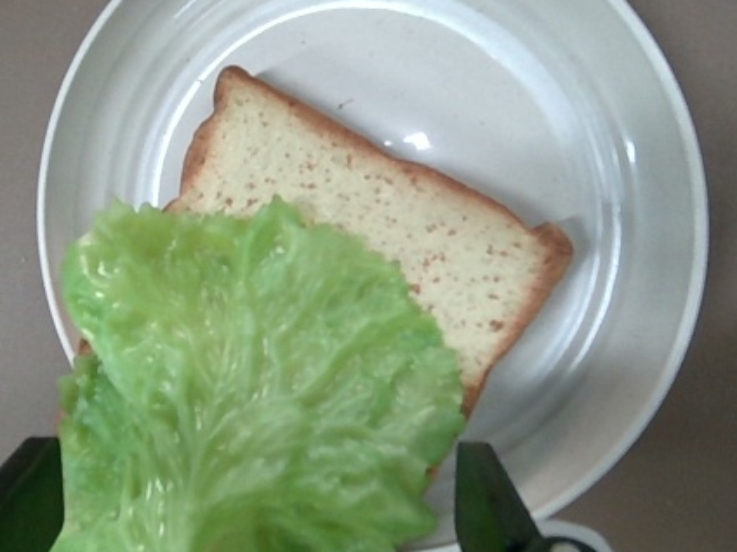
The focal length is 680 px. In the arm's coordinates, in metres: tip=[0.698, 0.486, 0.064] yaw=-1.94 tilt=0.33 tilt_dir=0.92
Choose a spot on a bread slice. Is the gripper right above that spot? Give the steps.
Bread slice: pixel (419, 228)
Spot straight below the gripper: (269, 453)
Offset right in the image ≈ 0.032 m
Offset up in the image ≈ 0.054 m
Image right, in the arm's axes = (cos(yaw), sin(yaw)) = (cos(-1.94), sin(-1.94)) = (-0.361, -0.933)
Image up, in the arm's axes = (-sin(yaw), cos(yaw)) = (0.933, -0.361)
Move = offset right × image right + offset up × image up = 0.032 × (-0.361, -0.933) + 0.054 × (0.933, -0.361) = (0.039, -0.049) m
New position = tip + move = (0.698, 0.486) + (0.039, -0.049) = (0.737, 0.437) m
Length of the move = √(0.039² + (-0.049)²) = 0.063 m
Lined up (within 0.02 m)? 0.063 ≥ 0.02, so no
